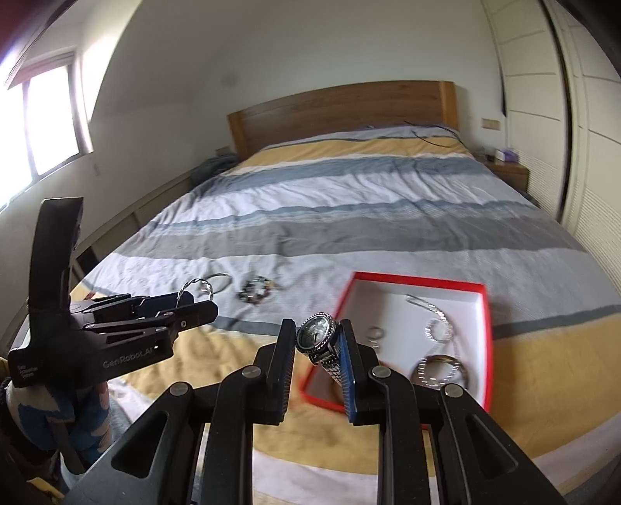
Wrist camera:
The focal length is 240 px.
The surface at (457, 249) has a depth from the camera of 0.402m.
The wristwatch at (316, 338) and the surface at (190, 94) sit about 2.548m from each other.
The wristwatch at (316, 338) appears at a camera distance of 0.110m.
